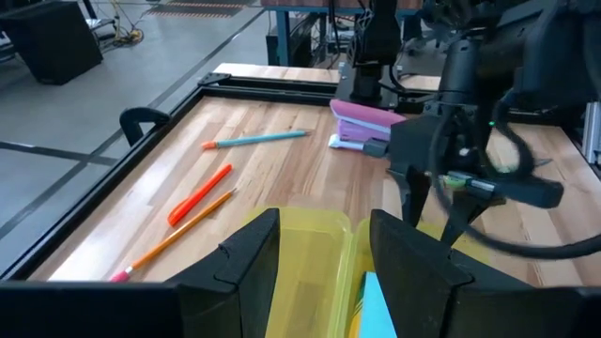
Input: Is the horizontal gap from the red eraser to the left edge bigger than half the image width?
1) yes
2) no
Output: 2
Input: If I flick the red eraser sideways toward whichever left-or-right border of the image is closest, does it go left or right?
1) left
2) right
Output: 1
